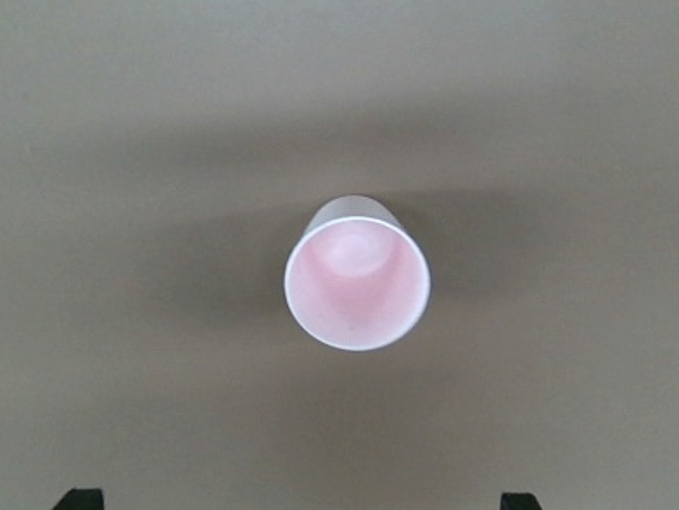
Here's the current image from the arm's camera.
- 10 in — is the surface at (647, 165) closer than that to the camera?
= no
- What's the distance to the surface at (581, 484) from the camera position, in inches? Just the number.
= 19.5
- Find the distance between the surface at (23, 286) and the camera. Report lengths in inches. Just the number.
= 17.0
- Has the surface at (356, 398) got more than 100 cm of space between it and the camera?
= no
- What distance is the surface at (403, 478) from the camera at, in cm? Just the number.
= 49.0
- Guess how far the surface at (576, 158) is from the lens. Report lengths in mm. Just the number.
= 413
